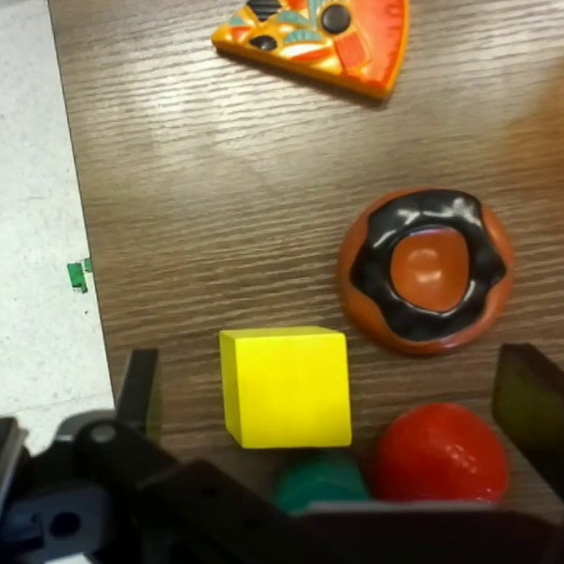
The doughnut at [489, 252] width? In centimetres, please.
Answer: Somewhere near 5.8 cm.
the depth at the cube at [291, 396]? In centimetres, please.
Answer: The depth is 21.8 cm.
